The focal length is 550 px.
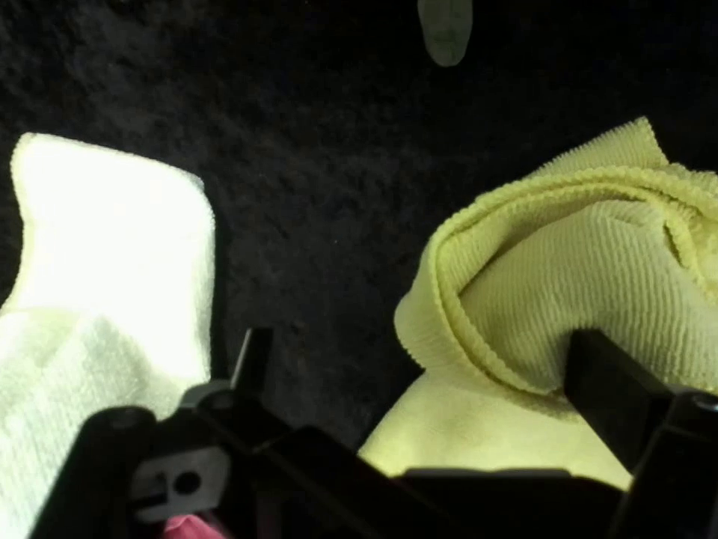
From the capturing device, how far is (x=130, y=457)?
9.4 cm

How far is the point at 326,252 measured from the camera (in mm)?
250

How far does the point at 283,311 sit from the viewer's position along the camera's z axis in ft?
0.840

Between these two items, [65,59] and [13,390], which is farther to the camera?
[65,59]

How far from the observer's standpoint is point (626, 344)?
14.9cm

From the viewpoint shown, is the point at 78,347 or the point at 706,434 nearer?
the point at 706,434

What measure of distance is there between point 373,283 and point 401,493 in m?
0.171

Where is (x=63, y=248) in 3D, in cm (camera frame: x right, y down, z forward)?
(-12.9, -0.9, 23.2)

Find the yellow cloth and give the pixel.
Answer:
[556,269]

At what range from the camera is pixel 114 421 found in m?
0.102

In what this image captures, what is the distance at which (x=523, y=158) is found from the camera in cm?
23.5

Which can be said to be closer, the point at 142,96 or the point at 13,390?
the point at 13,390

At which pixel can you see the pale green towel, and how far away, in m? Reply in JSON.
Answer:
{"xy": [86, 360], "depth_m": 0.202}

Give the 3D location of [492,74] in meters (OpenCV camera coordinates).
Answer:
(0.054, -0.080, 0.231)

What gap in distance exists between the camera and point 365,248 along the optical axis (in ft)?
0.812

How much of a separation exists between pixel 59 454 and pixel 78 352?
3.8 cm

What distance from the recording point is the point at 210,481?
11.2 centimetres

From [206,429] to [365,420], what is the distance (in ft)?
0.526

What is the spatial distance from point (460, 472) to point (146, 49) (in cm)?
22.9
